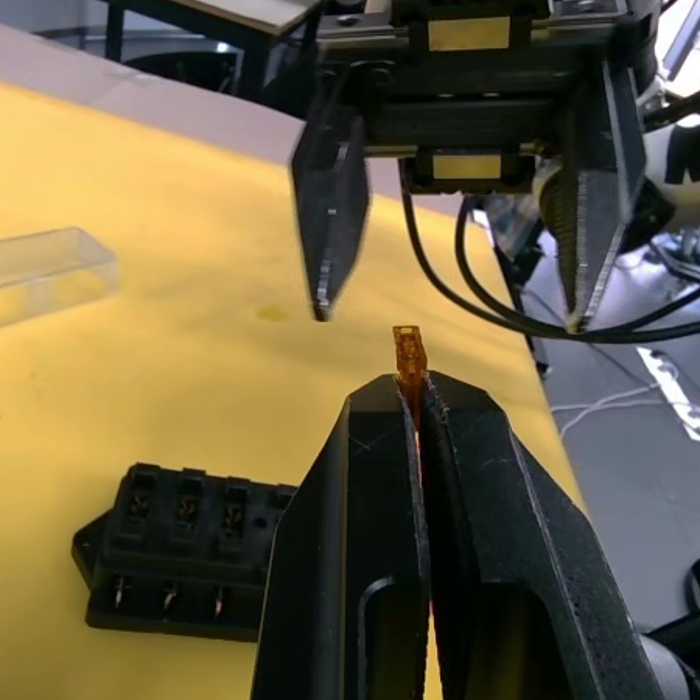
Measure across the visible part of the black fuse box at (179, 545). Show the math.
Actual size ~ 4.8 cm
Edges: (169, 631), (189, 471)
Apparent size = sqrt((189 - 169)**2 + (631 - 471)**2) = 161 px
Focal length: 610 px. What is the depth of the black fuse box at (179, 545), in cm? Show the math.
Depth = focal length * actual size / apparent size = 610 * 4.8 / 161 = 18.2 cm
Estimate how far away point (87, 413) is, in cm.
24.7
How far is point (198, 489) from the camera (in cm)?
19.8
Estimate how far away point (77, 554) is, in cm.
19.3
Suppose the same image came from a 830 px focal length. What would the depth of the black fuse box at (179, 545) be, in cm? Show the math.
Depth = focal length * actual size / apparent size = 830 * 4.8 / 161 = 24.7 cm
